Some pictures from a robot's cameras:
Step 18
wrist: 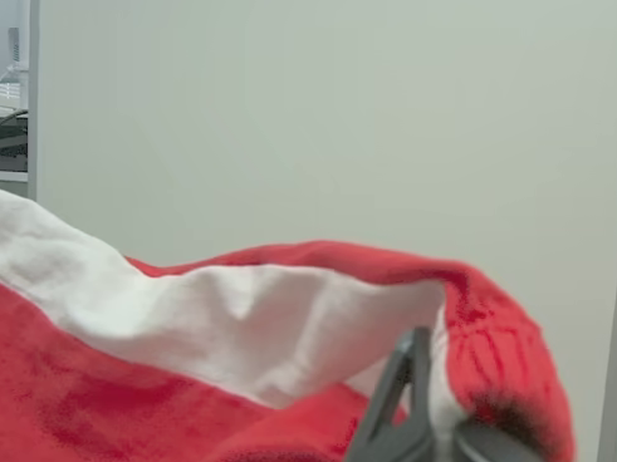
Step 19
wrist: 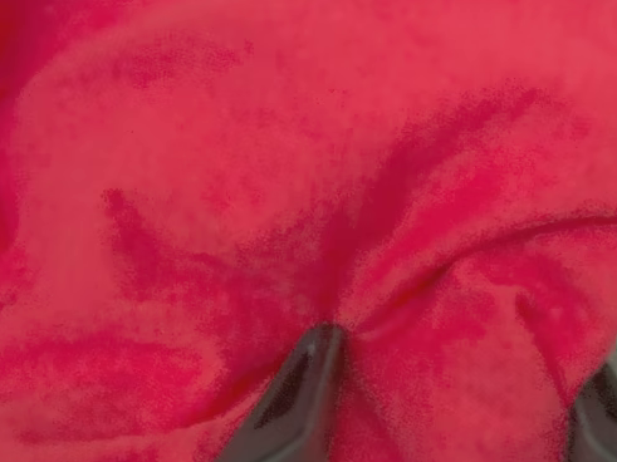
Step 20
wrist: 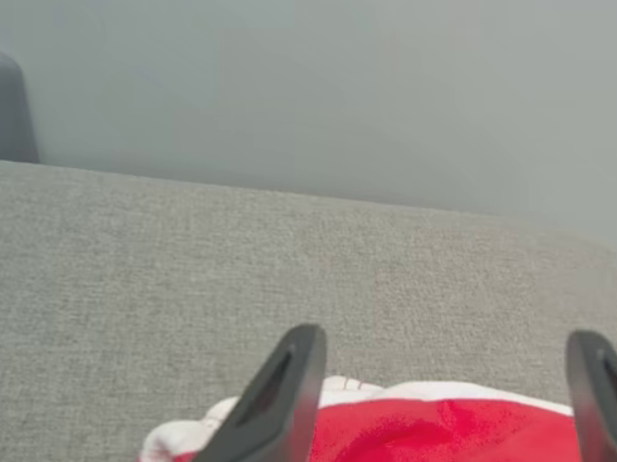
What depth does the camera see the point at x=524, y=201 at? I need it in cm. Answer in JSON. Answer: {"answer_cm": 59.1}
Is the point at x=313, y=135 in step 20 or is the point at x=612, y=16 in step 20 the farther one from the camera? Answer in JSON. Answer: {"answer": "point at x=313, y=135 in step 20"}
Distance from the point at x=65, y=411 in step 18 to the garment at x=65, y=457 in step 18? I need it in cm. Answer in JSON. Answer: {"answer_cm": 1.2}
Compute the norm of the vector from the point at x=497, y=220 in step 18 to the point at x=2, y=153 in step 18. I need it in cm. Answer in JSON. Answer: {"answer_cm": 99.0}
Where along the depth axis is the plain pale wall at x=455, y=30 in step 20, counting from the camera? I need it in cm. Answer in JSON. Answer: {"answer_cm": 48.4}
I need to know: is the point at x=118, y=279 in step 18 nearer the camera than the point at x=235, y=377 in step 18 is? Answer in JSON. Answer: {"answer": false}
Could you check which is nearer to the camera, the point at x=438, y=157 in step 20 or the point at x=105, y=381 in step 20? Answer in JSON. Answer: {"answer": "point at x=105, y=381 in step 20"}
